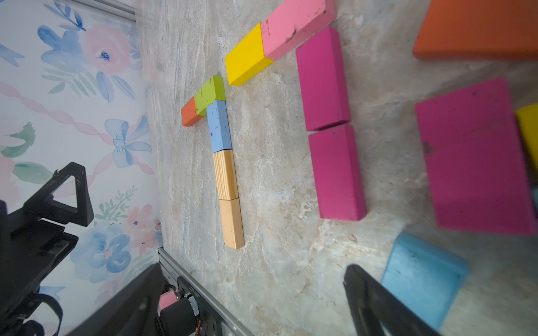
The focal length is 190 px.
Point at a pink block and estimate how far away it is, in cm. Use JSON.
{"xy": [333, 147], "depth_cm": 13.2}
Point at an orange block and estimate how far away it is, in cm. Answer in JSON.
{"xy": [469, 29], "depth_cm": 8.2}
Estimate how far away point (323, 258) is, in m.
0.160
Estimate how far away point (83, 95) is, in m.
0.539
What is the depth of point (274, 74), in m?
0.186
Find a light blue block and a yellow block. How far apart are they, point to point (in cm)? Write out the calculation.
Light blue block: pixel (424, 274), depth ≈ 10.2 cm
Yellow block: pixel (247, 61), depth ≈ 19.2 cm
Offset across the image ≈ 18.6 cm
Depth offset = 19.2 - 10.2 = 9.0 cm
Total distance = √(offset across the image² + depth offset²) = √(18.6² + 9.0²) = 20.7 cm
